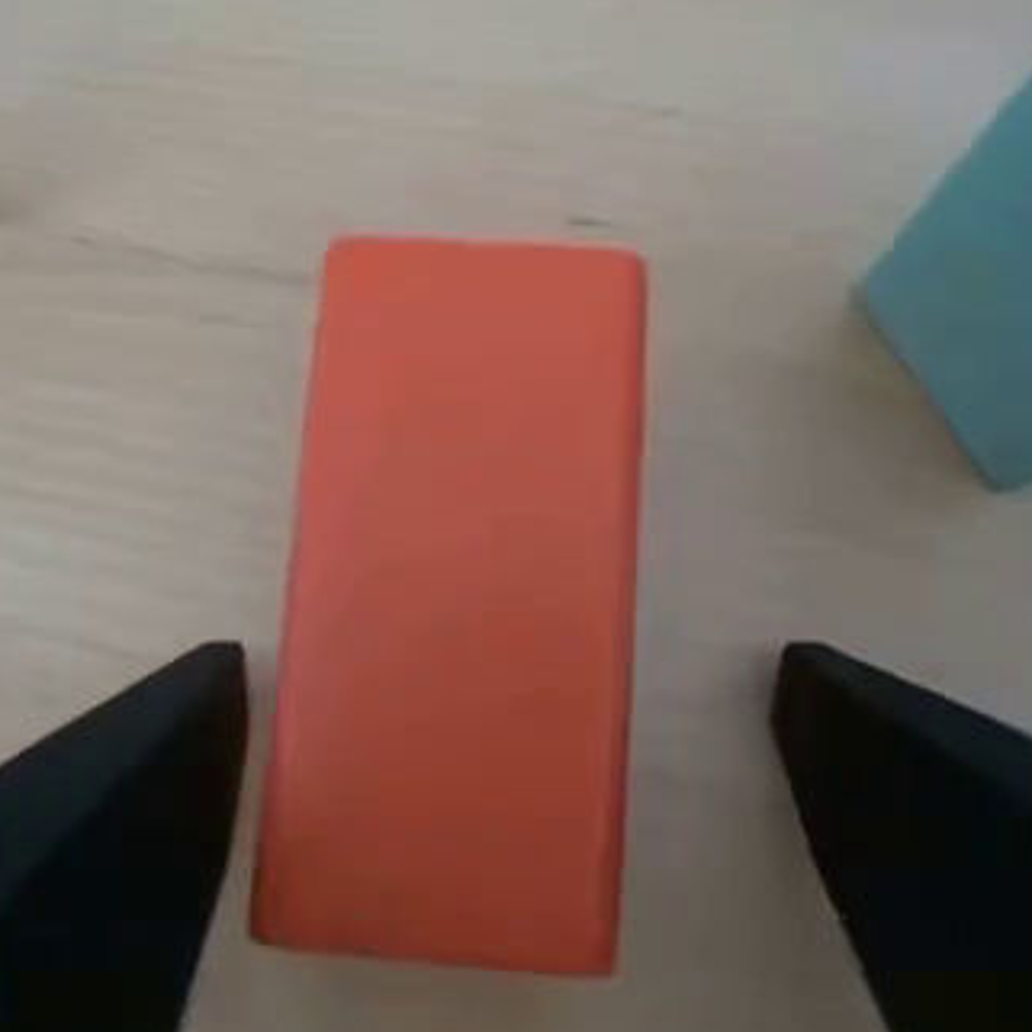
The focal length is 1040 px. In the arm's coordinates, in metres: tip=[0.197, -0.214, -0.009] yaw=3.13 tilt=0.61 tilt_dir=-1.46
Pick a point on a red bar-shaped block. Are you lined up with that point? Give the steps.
Red bar-shaped block: at (448, 586)
Going straight down, the gripper lands at: (528, 688)
Error right in the picture ≈ -0.007 m
Error up in the picture ≈ 0.008 m
Picture right, in the arm's axes = (cos(yaw), sin(yaw)) = (cos(3.13), sin(3.13)) = (-1.000, 0.012)
Picture up, in the arm's axes = (-sin(yaw), cos(yaw)) = (-0.012, -1.000)
Move = error right × picture right + error up × picture up = -0.007 × (-1.000, 0.012) + 0.008 × (-0.012, -1.000) = (0.007, -0.008) m
New position = tip + move = (0.197, -0.214) + (0.007, -0.008) = (0.204, -0.222) m
Length of the move = √(0.007² + (-0.008)²) = 0.011 m
Lined up (within 0.02 m)? 0.011 < 0.02, so yes
